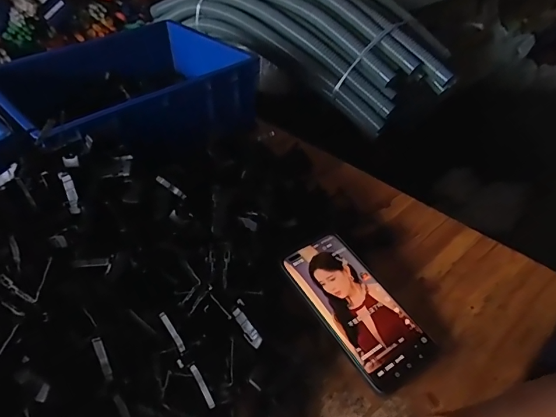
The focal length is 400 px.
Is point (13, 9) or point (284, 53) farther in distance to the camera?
point (13, 9)

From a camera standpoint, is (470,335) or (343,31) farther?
(343,31)

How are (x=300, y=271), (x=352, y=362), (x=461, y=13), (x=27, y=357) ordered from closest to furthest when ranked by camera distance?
(x=27, y=357) < (x=352, y=362) < (x=300, y=271) < (x=461, y=13)

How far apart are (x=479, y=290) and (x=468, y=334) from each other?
0.199 feet

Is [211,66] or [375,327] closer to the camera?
[375,327]

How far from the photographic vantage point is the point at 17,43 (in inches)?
59.17

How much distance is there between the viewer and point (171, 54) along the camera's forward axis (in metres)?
0.779

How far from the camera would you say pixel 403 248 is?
1.617 feet

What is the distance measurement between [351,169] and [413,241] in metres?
0.146

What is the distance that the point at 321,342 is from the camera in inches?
15.17

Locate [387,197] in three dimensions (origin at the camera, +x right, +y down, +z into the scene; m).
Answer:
(0.154, -0.016, 0.567)

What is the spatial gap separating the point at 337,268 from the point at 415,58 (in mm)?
540

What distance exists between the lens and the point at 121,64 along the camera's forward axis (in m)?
0.720

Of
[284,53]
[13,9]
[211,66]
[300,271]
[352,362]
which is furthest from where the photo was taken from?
[13,9]

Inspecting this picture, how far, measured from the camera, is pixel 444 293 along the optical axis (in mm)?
444

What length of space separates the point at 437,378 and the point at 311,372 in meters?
0.115

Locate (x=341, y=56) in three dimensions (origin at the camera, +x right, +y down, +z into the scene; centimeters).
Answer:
(12.4, -29.7, 79.2)

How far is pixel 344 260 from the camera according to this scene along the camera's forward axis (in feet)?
1.424

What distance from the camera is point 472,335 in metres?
0.402

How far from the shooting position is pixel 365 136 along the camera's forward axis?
822 millimetres

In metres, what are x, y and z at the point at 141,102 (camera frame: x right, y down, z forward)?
(-0.182, -0.142, 0.540)

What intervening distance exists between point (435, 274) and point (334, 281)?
12.9cm

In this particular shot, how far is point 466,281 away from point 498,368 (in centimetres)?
10.3
